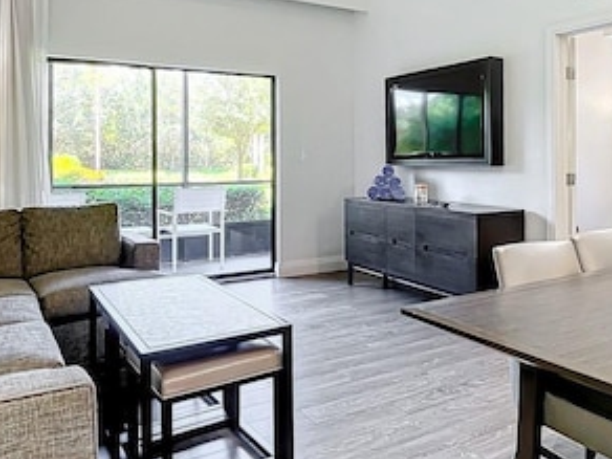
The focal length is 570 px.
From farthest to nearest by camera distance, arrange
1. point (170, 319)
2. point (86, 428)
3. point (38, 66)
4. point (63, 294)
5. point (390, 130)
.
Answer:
point (390, 130) → point (38, 66) → point (63, 294) → point (170, 319) → point (86, 428)

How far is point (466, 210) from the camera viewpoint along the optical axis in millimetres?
4443

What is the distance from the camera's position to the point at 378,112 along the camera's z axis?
5.82 m

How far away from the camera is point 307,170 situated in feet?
19.5

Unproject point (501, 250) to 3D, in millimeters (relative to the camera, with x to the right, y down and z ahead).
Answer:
(710, 64, 2051)

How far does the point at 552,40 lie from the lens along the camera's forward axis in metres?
3.95

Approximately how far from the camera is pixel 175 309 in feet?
8.20

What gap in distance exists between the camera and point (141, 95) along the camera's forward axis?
5.18 metres

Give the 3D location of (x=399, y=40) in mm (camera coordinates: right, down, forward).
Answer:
(935, -1890, 5454)

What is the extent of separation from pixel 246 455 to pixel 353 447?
438mm

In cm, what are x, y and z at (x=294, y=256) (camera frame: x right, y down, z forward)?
(-10, 24, 596)

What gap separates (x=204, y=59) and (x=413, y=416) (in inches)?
149

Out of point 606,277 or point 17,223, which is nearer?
point 606,277

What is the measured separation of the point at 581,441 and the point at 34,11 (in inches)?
182

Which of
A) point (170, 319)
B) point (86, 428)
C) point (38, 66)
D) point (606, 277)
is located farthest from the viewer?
point (38, 66)

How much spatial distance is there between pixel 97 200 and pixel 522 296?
4213mm

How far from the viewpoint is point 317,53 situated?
5.85 m

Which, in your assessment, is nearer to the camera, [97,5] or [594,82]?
[97,5]

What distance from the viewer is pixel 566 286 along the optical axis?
1899 mm

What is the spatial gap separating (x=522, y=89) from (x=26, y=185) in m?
3.91

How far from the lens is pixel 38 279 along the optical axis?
3554mm

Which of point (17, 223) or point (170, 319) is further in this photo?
point (17, 223)

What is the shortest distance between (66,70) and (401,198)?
3.15 m
